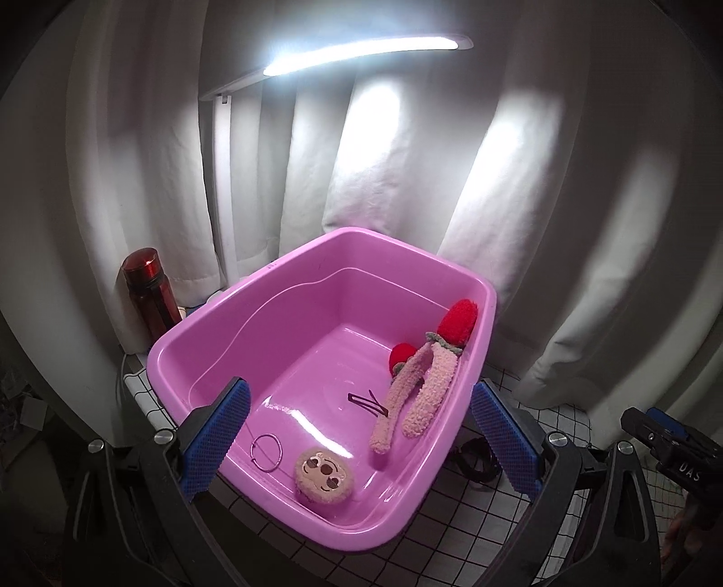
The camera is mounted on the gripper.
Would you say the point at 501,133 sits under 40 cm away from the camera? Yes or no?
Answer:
Yes.
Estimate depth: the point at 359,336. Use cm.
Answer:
49.9 cm.
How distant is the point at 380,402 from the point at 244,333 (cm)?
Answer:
22.3 cm.
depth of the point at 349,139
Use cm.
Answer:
34.7 cm.
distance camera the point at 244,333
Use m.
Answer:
0.304 m.
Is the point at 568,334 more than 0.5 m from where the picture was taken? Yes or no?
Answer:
No.
